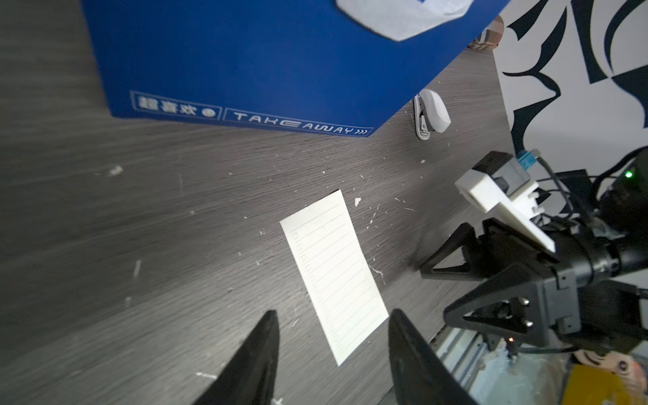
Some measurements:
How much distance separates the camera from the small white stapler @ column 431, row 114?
Approx. 29.5 centimeters
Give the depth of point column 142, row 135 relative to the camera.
Approx. 14.4 centimeters
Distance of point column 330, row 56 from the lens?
Approx. 12.7 centimeters
